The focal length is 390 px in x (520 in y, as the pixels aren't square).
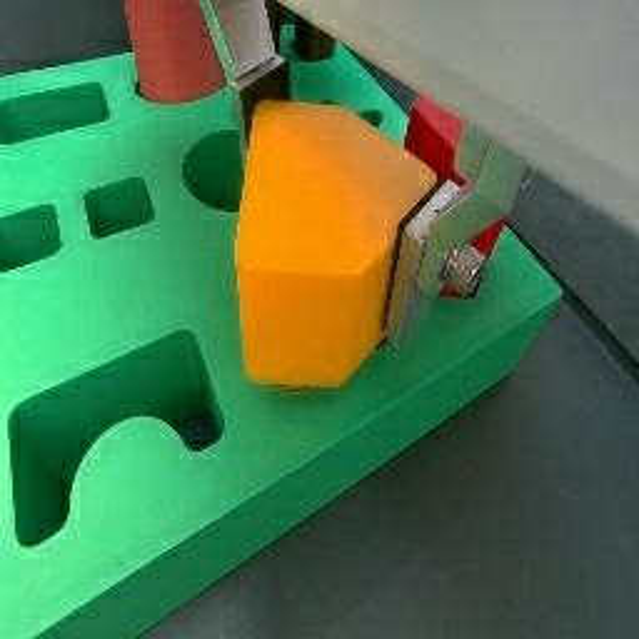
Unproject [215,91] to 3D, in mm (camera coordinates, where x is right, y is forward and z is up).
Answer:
(-57, 230, 102)

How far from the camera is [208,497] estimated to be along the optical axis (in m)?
0.119

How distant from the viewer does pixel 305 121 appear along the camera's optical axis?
0.467ft

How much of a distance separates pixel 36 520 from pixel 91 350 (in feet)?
0.144

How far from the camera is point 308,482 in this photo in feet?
0.457

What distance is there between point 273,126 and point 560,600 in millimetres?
183

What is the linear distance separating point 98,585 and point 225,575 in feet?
0.190

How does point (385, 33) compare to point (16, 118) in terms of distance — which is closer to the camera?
point (385, 33)

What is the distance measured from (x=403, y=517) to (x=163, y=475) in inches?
4.08

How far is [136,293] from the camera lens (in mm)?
153

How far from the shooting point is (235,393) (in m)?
0.136

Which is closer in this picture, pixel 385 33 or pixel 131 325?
pixel 385 33

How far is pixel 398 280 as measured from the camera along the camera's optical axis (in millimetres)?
122

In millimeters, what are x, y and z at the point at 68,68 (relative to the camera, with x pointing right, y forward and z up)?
(-144, 229, 112)

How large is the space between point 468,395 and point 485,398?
0.067ft

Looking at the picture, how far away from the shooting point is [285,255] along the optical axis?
105mm

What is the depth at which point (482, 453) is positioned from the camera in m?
0.189

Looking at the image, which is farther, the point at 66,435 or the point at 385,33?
the point at 66,435

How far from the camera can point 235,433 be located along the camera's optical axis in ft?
0.424

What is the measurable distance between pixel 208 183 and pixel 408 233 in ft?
0.482

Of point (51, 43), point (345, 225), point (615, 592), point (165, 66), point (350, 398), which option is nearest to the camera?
point (345, 225)

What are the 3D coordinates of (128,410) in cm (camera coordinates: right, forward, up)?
(-7.4, 15.6, -2.8)

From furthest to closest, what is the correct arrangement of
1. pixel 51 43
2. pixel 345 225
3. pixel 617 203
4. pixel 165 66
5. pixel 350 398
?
pixel 51 43, pixel 165 66, pixel 350 398, pixel 345 225, pixel 617 203
